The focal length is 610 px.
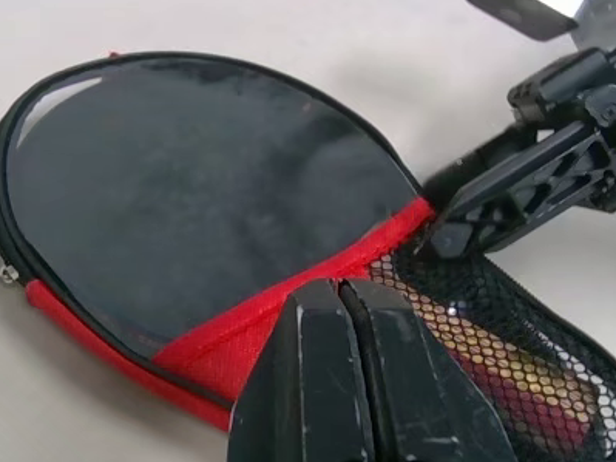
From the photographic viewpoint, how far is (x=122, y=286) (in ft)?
0.72

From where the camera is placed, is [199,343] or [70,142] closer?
[199,343]

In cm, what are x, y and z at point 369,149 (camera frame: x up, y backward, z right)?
(3.8, -29.2, 2.9)

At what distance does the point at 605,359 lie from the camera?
0.654ft

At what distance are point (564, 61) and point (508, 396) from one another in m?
0.14

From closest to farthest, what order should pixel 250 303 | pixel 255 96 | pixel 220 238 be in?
pixel 250 303 → pixel 220 238 → pixel 255 96

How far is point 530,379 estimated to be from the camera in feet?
0.64

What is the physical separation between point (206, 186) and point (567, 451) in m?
0.17

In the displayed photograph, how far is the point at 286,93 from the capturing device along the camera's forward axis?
31.1 cm

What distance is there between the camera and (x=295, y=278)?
0.673ft

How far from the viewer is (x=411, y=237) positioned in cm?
22.7

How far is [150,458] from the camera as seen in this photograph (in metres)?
0.20

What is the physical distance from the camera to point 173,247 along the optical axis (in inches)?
9.37

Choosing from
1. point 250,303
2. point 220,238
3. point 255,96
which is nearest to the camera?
point 250,303

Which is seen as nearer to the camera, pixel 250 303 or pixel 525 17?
pixel 250 303

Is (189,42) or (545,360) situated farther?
(189,42)

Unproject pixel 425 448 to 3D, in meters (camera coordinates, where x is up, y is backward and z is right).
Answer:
(-0.022, -0.061, 0.012)

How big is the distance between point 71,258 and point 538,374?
16.7 centimetres

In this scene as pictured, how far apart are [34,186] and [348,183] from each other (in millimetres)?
131

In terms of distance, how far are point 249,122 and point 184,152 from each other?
38 mm

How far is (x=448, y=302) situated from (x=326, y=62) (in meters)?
0.22

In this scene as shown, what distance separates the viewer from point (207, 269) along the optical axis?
0.771 ft

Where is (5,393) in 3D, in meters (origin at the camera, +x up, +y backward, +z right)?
(-0.055, -0.201, -0.102)
